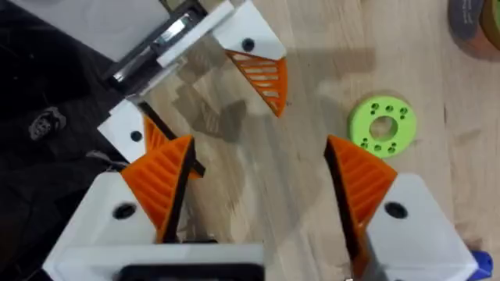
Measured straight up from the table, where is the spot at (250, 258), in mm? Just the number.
357
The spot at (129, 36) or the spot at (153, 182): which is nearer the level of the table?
spot at (129, 36)
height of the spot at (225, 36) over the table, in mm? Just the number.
175
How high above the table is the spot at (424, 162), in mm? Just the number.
0
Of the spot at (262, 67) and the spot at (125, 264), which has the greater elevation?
spot at (125, 264)
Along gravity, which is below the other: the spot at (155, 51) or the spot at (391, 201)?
spot at (155, 51)
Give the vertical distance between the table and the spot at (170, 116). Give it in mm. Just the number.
0
